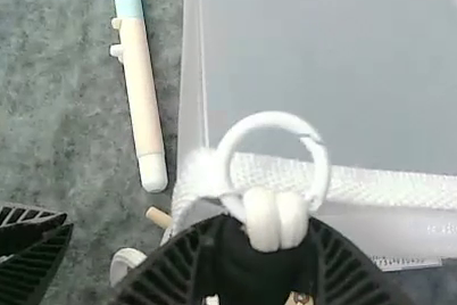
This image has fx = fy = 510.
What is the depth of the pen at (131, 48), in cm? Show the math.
Actual span ≈ 2.0 cm
Opposite edges: (110, 52), (148, 46)
Apparent span = √((148 - 110)² + (52 - 46)²) = 38 px
Distance = focal length · actual span / apparent span = 510 · 2.0 / 38 = 26.8 cm
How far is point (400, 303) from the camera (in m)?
0.098
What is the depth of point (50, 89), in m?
0.266
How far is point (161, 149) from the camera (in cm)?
25.9
